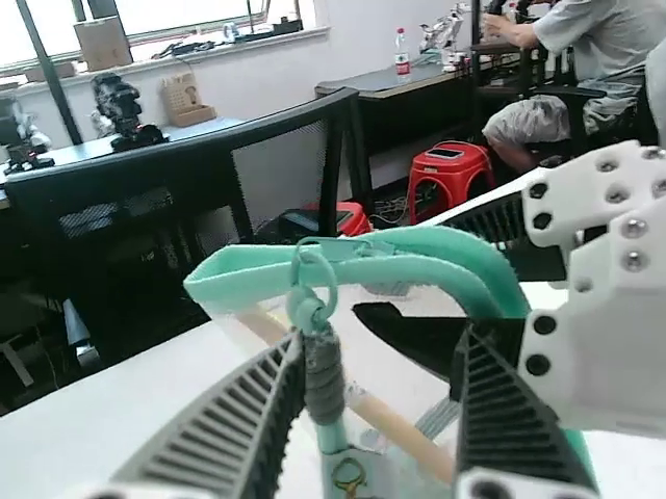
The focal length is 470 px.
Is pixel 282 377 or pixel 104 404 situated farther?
pixel 104 404

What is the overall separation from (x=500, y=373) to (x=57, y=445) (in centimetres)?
48.7

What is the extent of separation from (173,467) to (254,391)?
2.4 cm

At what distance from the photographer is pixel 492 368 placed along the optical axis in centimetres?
10.0

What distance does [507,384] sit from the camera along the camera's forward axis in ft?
0.313

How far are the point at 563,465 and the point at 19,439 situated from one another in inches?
21.81

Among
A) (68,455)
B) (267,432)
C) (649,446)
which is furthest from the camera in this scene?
(68,455)

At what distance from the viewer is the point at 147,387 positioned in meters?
0.493

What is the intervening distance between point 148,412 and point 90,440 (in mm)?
57

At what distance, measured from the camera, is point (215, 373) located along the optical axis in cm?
48.1

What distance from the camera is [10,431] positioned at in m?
0.489

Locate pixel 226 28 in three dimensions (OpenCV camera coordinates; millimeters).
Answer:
(-525, -1127, 2337)

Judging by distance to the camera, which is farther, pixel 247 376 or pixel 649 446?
pixel 649 446

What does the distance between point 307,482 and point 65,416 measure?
298 millimetres

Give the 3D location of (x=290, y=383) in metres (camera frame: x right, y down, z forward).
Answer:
(-0.010, 0.030, 0.111)

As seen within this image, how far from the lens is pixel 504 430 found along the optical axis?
0.084m

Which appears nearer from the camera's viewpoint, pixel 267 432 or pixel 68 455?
pixel 267 432

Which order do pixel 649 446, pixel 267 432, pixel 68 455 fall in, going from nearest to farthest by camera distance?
pixel 267 432 → pixel 649 446 → pixel 68 455

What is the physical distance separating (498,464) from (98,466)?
1.422ft

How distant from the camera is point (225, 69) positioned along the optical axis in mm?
2260

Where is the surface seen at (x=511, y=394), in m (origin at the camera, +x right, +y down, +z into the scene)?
(0.035, 0.027, 0.092)

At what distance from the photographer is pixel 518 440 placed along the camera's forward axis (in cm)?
8.2

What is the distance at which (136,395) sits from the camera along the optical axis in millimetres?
486
